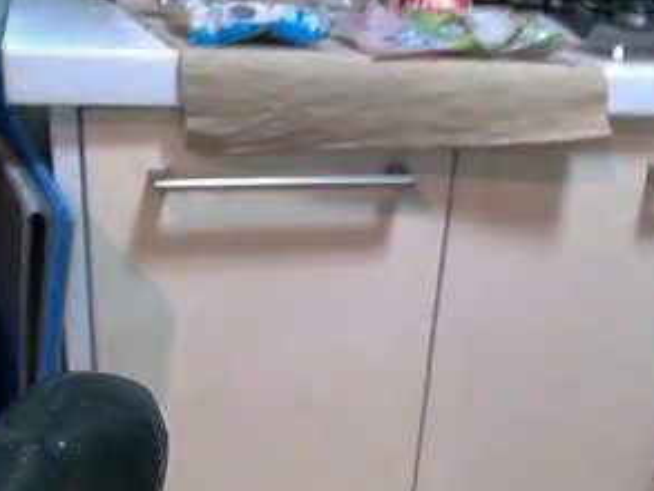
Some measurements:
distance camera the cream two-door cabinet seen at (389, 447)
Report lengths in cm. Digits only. 80.3
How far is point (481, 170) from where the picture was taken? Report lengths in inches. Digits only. 29.0
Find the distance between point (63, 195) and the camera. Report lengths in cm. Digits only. 63.0
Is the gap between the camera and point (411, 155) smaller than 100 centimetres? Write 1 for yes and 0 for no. 1
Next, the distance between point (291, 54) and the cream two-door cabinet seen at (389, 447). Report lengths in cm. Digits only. 35.8
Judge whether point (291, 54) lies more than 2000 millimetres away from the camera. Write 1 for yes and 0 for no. 0
